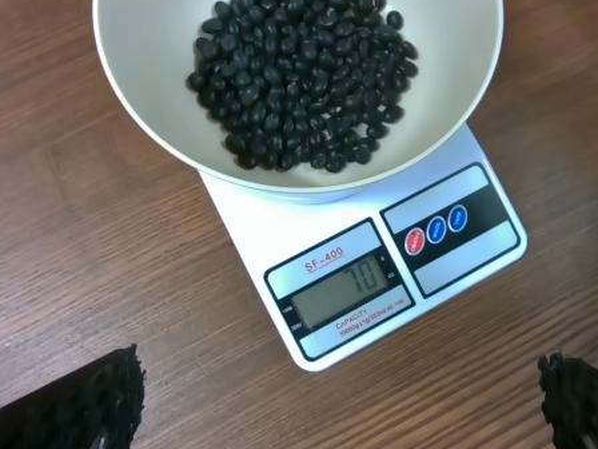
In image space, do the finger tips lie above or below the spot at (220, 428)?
In the 2D image, the finger tips are above the spot at (220, 428).
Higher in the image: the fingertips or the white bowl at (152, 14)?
In the image, the white bowl at (152, 14) appears higher than the fingertips.
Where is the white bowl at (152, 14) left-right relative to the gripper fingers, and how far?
9.5 centimetres to the left, more or less.
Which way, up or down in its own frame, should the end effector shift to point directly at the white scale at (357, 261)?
It's down in the gripper's frame.
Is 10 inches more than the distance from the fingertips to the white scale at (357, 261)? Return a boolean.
true
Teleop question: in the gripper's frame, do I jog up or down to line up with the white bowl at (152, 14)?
Shift up.
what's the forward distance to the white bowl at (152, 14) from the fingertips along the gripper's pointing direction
About 15.4 centimetres.
